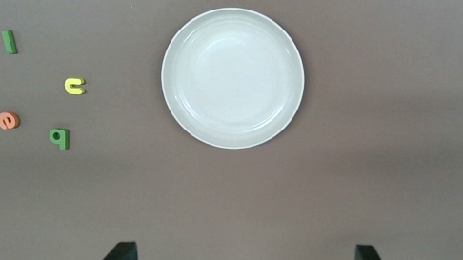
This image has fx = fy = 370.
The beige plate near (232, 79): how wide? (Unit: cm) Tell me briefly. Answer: About 20.0 centimeters across.
